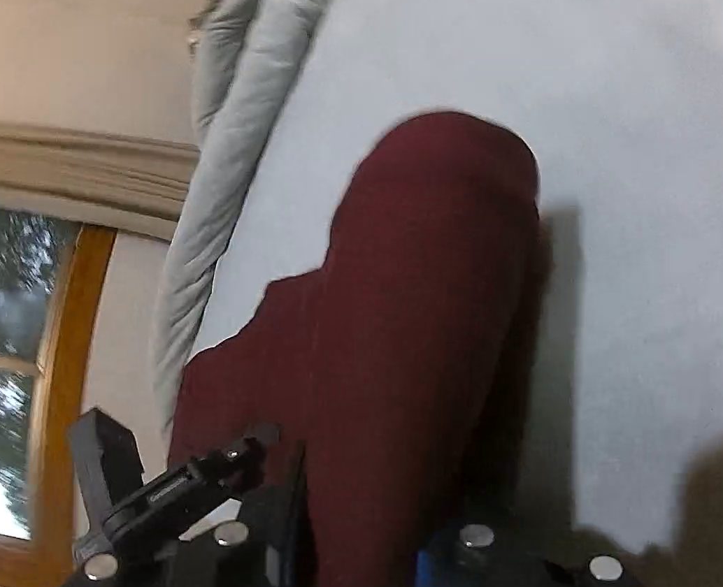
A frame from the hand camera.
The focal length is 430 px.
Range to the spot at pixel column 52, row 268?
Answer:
About 1.269m
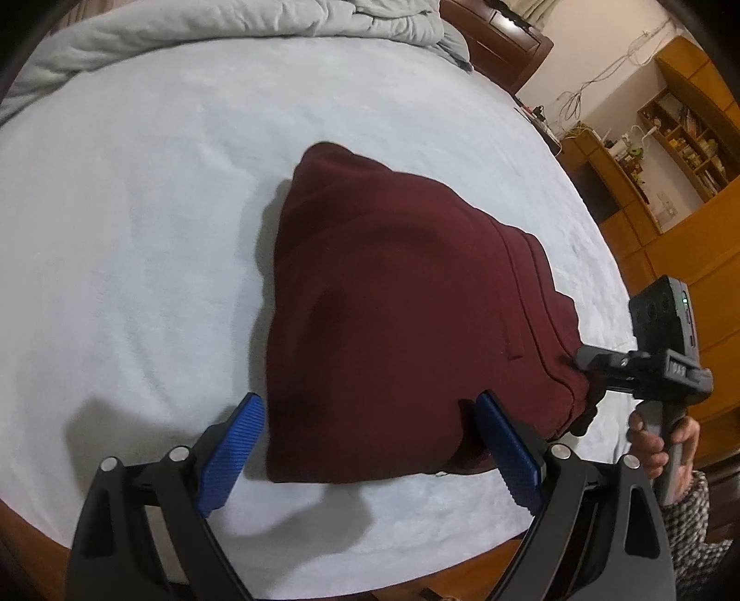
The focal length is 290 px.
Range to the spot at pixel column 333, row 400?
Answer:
About 0.104m
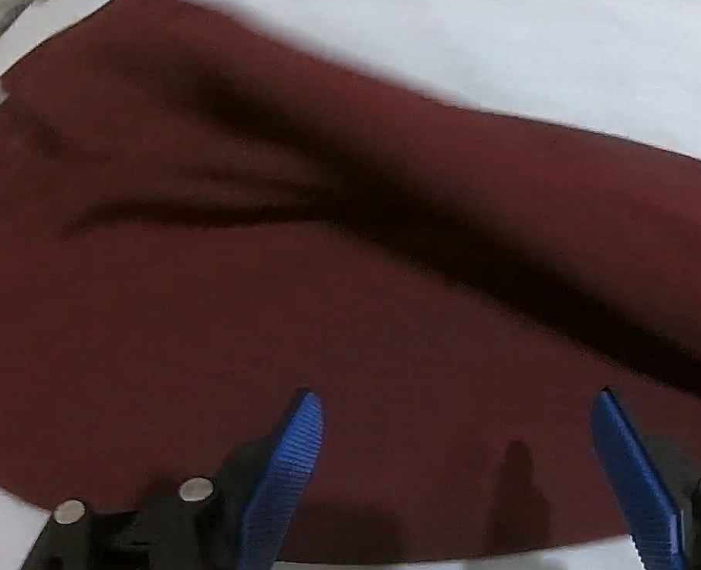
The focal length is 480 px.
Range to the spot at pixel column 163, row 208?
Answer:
About 0.209m
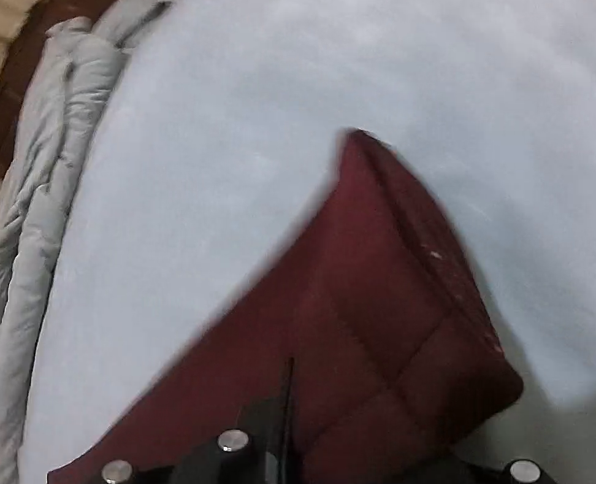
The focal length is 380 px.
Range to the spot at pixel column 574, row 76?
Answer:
About 0.116m
